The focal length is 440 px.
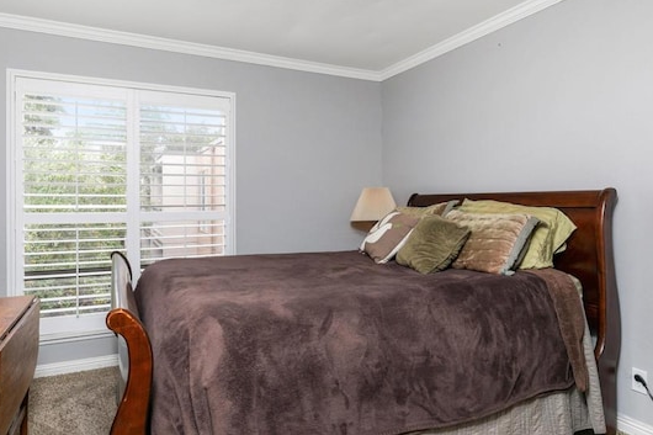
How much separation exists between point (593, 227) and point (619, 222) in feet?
0.60

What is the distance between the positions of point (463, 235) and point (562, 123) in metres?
0.95

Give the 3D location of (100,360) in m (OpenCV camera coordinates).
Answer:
(-1.68, 1.06, 3.28)

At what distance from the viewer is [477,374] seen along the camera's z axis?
1.83m

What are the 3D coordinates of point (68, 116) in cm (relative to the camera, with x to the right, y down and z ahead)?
(-186, -73, 312)

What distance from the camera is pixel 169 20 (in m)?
3.02

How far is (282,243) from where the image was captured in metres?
3.92

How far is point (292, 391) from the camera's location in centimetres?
148

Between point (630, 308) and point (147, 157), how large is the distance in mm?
3284

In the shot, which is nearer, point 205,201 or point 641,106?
point 641,106

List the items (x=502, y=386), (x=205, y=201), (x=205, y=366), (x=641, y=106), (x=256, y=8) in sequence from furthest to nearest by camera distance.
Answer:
(x=205, y=201) → (x=256, y=8) → (x=641, y=106) → (x=502, y=386) → (x=205, y=366)

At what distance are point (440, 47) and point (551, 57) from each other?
1.01 meters

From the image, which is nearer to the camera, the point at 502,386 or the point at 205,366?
the point at 205,366

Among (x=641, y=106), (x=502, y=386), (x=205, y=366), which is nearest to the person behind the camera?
(x=205, y=366)

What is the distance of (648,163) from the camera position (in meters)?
2.22

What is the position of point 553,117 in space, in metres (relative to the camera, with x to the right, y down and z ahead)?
(1.38, -0.61, 2.68)

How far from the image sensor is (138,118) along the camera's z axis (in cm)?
336

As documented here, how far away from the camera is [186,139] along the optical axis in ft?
11.5

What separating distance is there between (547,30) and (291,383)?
2.57m

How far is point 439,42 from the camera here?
3466 millimetres

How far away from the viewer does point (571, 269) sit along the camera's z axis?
2.42 metres

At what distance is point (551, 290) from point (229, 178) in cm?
254

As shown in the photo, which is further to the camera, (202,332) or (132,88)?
(132,88)
